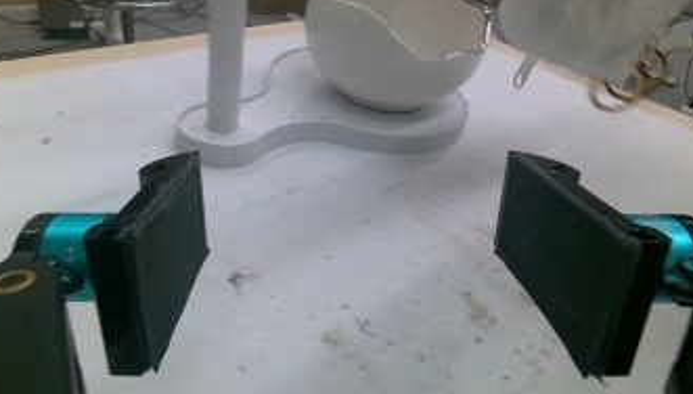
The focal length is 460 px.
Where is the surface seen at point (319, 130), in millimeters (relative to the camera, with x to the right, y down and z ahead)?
(-20, -46, 318)

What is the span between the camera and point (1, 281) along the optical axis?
6.4 cm

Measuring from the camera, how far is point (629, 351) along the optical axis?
81mm

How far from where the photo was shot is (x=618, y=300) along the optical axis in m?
0.08

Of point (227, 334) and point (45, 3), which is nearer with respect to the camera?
point (227, 334)

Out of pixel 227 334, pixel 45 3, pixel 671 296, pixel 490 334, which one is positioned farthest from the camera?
pixel 45 3

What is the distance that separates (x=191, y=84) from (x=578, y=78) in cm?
45.1

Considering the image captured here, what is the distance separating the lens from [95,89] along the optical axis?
31.9 cm

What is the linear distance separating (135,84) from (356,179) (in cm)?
18.9

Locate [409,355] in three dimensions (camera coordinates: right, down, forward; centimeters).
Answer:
(2.6, 6.7, 19.8)

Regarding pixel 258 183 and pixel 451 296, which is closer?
pixel 451 296

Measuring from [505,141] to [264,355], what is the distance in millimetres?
279

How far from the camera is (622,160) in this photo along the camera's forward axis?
0.40m

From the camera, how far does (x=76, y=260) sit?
0.08 metres

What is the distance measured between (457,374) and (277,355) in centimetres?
7.6

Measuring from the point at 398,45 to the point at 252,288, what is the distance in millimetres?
177

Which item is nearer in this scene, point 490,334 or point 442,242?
point 490,334

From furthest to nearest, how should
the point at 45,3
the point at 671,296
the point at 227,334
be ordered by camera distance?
the point at 45,3 > the point at 227,334 > the point at 671,296

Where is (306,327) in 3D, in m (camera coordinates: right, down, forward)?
(-0.018, 0.056, 0.198)

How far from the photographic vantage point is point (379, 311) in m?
0.21

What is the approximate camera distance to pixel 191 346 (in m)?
0.18

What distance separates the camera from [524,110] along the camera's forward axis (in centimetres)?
44.5

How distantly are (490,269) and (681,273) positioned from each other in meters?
0.18
